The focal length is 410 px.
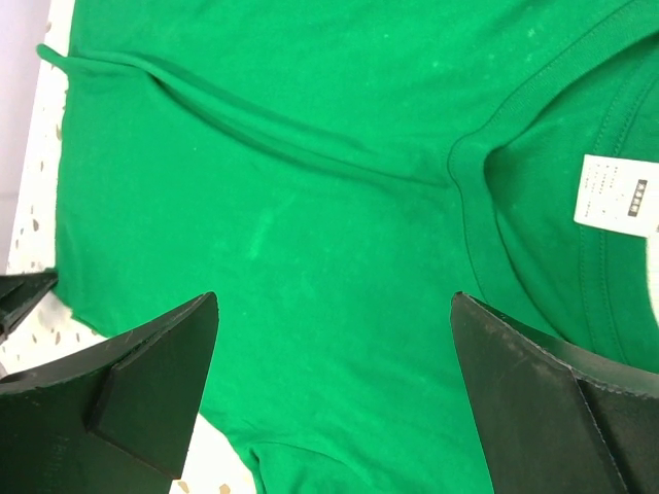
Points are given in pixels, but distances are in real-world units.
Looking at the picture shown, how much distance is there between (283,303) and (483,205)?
0.509 ft

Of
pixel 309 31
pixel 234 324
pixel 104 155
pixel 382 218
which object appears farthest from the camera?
pixel 104 155

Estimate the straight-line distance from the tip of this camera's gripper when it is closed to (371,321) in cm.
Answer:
10.9

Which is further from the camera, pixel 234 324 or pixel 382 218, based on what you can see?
pixel 234 324

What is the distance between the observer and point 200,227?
1.144 ft

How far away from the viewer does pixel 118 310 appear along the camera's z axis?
1.390 ft

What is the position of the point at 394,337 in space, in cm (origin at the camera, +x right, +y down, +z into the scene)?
(3.4, 5.0, 24.4)

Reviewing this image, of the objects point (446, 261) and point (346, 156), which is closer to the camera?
point (446, 261)

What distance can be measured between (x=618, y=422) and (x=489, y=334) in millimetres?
52

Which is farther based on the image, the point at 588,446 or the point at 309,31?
the point at 309,31

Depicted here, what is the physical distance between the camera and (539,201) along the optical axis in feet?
0.650

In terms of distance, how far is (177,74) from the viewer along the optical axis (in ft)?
1.201

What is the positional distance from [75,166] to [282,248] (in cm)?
34.7

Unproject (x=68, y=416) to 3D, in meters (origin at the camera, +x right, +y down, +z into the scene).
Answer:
(-0.045, 0.027, 0.067)

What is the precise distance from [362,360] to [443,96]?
165 millimetres

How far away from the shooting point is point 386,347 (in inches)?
9.70

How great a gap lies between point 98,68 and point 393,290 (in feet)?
1.373

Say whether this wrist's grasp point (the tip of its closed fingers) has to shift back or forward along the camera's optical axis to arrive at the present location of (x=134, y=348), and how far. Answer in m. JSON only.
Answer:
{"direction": "back", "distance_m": 0.058}

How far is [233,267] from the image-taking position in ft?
1.066

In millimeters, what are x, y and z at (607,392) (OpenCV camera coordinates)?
(43, 22, 64)

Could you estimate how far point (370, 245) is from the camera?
0.254 meters

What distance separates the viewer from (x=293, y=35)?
289mm

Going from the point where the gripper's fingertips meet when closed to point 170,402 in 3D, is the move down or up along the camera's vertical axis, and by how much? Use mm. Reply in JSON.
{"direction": "down", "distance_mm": 22}

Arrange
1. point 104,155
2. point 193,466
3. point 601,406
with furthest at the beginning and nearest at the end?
point 104,155 > point 193,466 > point 601,406

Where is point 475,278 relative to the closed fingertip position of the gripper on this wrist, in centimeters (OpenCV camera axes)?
(7.5, -0.4, 6.8)

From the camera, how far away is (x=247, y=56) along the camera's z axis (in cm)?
31.5

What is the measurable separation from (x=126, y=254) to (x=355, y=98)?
0.973 feet
